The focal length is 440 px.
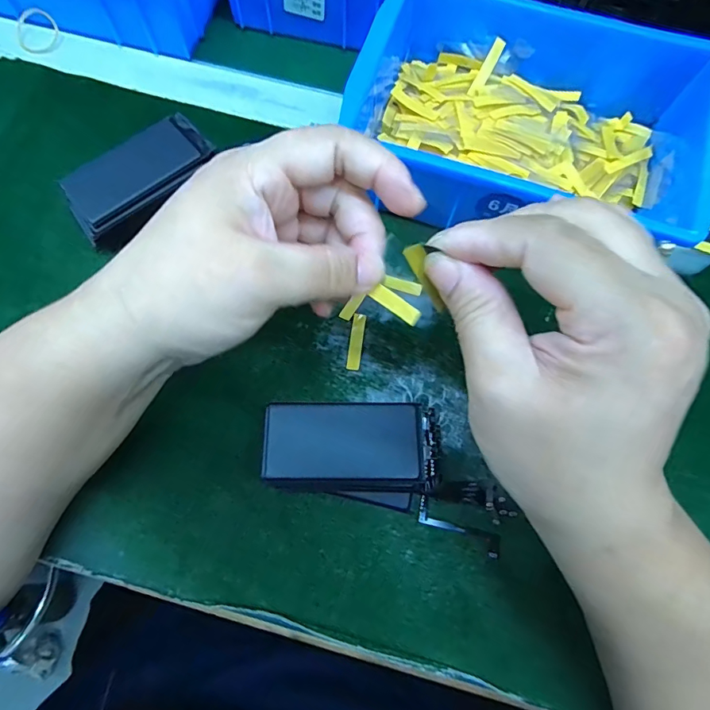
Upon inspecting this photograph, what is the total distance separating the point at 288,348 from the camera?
0.260 m

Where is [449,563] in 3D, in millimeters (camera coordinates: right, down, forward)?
(48, 107, 227)

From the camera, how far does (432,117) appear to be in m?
0.284

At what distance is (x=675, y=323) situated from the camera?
11.3 centimetres

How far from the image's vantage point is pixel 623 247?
0.127 metres

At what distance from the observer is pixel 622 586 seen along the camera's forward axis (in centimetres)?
13.9

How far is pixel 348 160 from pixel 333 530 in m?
0.178

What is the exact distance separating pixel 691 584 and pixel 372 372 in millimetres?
164

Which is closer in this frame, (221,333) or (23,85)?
(221,333)

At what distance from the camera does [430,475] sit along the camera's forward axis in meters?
0.214

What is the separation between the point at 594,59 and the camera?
0.284 meters

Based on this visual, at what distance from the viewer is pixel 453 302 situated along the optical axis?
0.506 ft

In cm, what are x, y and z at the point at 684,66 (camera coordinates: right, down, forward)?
(19.8, -17.3, 26.7)

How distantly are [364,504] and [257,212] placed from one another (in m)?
0.157

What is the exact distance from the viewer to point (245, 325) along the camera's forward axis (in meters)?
0.152

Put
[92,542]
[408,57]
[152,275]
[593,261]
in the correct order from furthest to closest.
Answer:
[408,57]
[92,542]
[152,275]
[593,261]

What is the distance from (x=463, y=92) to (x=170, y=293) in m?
0.251

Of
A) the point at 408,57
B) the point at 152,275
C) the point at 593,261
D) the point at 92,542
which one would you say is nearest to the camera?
the point at 593,261

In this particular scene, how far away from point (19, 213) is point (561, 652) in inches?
15.77

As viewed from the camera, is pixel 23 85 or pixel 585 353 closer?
pixel 585 353

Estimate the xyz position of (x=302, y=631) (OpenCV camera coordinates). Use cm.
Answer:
(-2.5, 13.4, 21.3)

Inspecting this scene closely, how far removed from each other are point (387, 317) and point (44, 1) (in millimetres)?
343

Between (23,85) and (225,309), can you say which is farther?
(23,85)
